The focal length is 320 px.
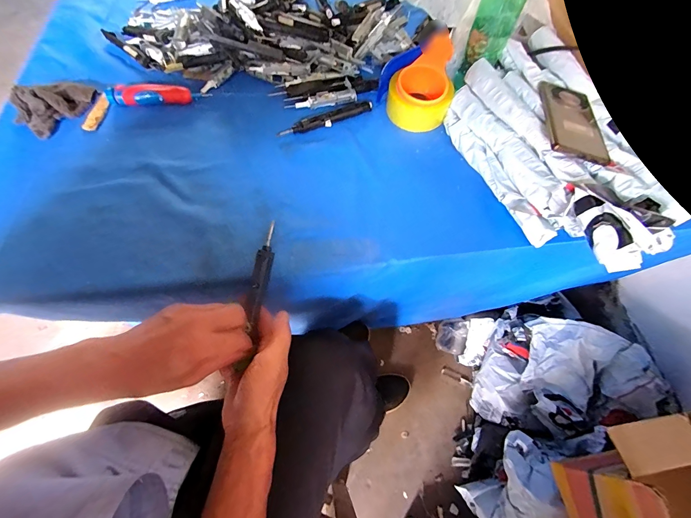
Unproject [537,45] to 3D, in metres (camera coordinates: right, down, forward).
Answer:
(0.327, -0.363, 0.548)

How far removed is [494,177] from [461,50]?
266 millimetres

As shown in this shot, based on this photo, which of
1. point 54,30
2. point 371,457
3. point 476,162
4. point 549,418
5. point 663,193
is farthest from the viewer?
point 371,457

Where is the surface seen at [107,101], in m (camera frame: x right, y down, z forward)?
(-0.398, -0.263, 0.539)

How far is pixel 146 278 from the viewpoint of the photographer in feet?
1.30

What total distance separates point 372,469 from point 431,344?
0.38 metres

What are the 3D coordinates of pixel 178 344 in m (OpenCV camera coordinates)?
(-0.156, 0.080, 0.301)

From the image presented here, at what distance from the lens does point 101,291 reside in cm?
39.2

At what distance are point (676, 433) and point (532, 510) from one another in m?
0.31

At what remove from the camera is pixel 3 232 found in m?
0.43

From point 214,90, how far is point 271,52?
118 millimetres

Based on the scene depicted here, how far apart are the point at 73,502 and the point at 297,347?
243 millimetres

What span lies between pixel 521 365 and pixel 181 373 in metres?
0.84

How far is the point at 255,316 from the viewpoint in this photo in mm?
393

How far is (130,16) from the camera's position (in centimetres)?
64.4

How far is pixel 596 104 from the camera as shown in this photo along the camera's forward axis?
483mm

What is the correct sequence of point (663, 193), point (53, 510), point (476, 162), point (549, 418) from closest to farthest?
point (53, 510) → point (663, 193) → point (476, 162) → point (549, 418)

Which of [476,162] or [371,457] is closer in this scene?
[476,162]

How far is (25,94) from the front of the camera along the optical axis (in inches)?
19.32

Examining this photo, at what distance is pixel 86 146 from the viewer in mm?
502

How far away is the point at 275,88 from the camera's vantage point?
1.865ft
